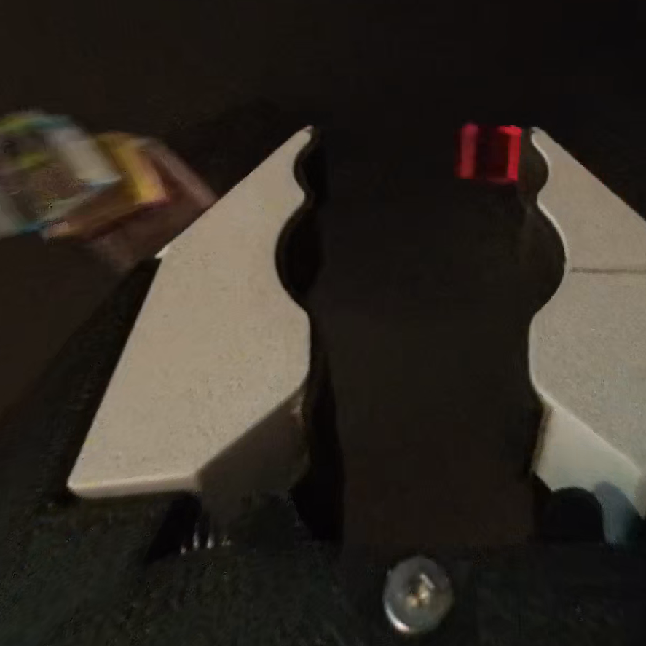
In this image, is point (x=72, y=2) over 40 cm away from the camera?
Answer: No
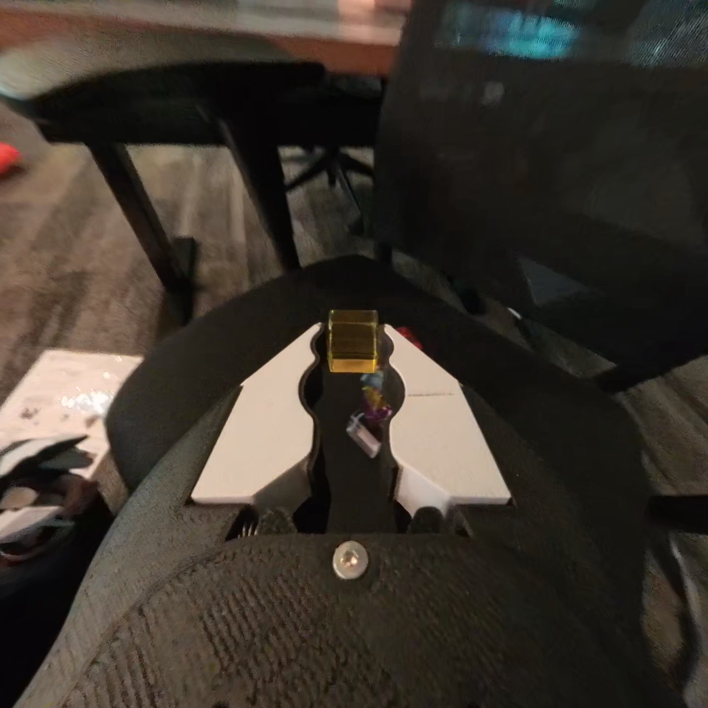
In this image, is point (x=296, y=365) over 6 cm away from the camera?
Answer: Yes
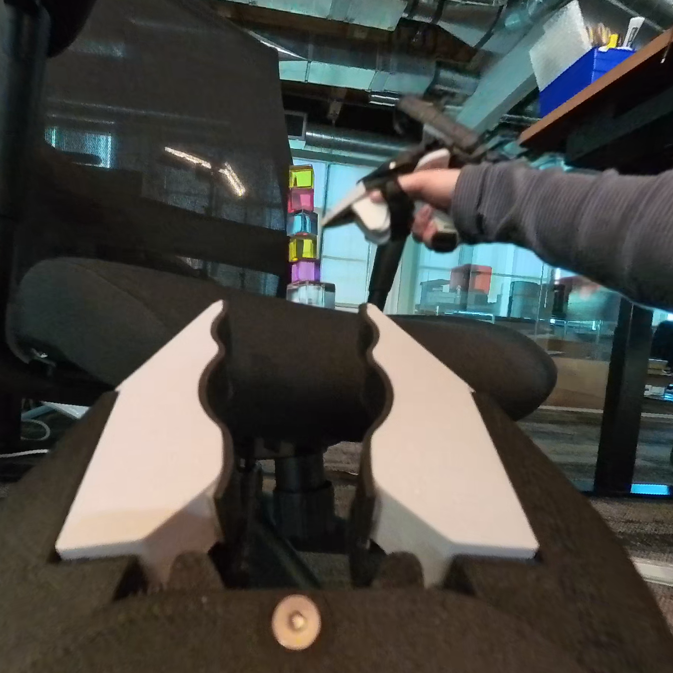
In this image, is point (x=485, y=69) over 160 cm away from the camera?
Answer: Yes
